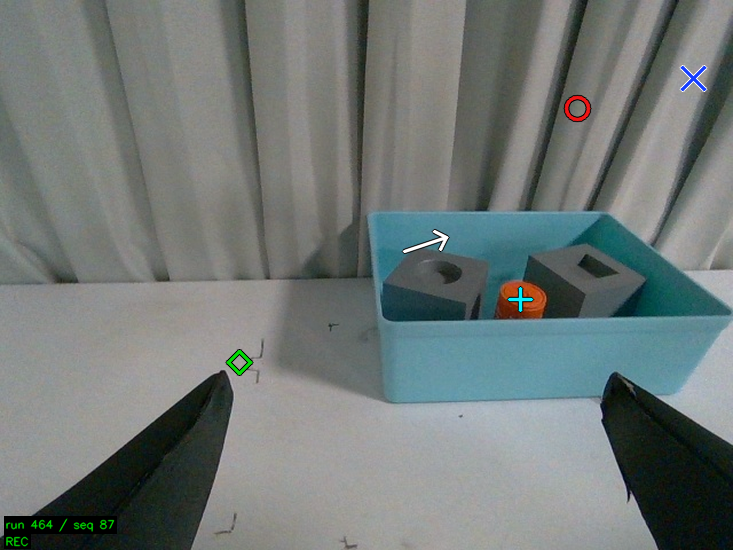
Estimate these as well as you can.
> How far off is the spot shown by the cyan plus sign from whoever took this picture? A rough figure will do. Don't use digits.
Forty-five centimetres.
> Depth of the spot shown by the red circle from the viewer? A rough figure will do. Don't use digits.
Fifty-two centimetres.
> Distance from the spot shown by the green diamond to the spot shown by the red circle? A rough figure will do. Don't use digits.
Forty-seven centimetres.
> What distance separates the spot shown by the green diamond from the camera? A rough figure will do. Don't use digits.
Forty-eight centimetres.
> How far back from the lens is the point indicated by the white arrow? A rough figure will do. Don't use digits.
Fifty-nine centimetres.
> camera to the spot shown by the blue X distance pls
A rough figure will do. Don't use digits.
Fifty-two centimetres.
